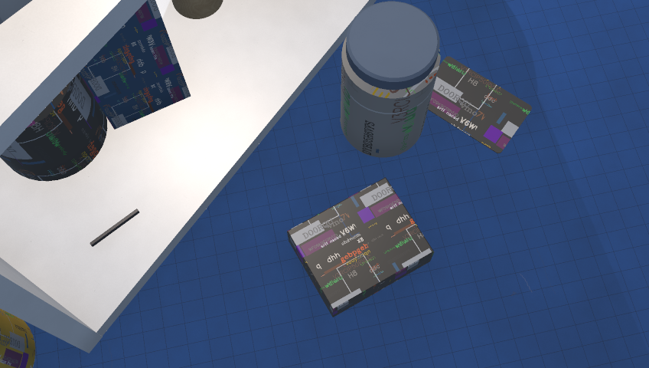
please estimate depth for the box at (x=360, y=246)
I need it in meters. Tell me briefly.
Maybe 0.559 m.
the camera and the card at (x=476, y=105) less than 0.4 m apart? (Y/N)
N
Of the jar at (x=388, y=77) and the spot at (x=57, y=176), is the latter farther from the camera? (Y/N)
Y
How far away from the viewer does the spot at (x=148, y=30) sit? I need it in meters. Tell me briefly.
Close to 0.519 m.
From the camera, how far is the spot at (x=361, y=292)? I need it in meters. Tell me briefly.
Maybe 0.547 m.
How far away from the viewer does the spot at (x=331, y=14) sit? I need it in meters. Tell me briefly.
Approximately 0.649 m.
